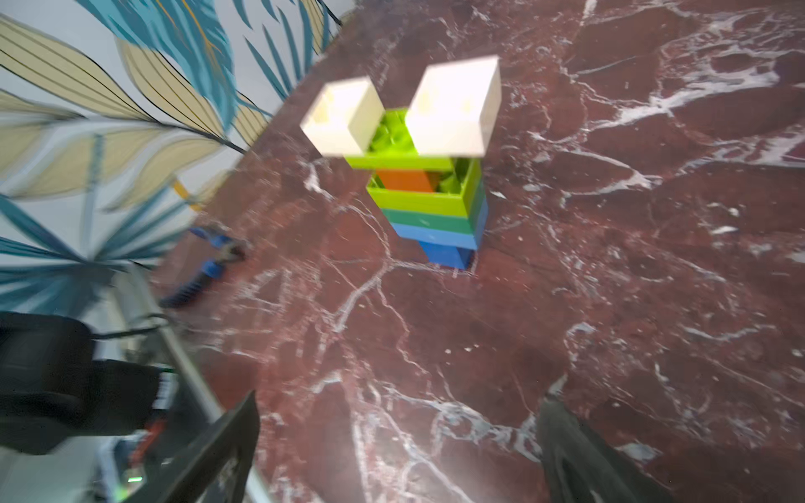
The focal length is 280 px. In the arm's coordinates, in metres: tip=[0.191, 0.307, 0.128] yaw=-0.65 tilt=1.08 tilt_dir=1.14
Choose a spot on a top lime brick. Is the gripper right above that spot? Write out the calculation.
Top lime brick: at (390, 152)
Where the gripper would land: (466, 426)
Error right in the picture ≈ -0.001 m
Error up in the picture ≈ 0.110 m
Picture right, in the arm's axes = (cos(yaw), sin(yaw)) = (cos(-0.65), sin(-0.65)) = (0.796, -0.605)
Picture up, in the arm's axes = (-sin(yaw), cos(yaw)) = (0.605, 0.796)
Move = error right × picture right + error up × picture up = -0.001 × (0.796, -0.605) + 0.110 × (0.605, 0.796) = (0.066, 0.088) m
Target = tip + move = (0.191, 0.307) + (0.066, 0.088) = (0.257, 0.395) m
Distance to move = √(0.066² + 0.088²) = 0.110 m
Lined up (within 0.02 m)? 0.110 ≥ 0.02, so no
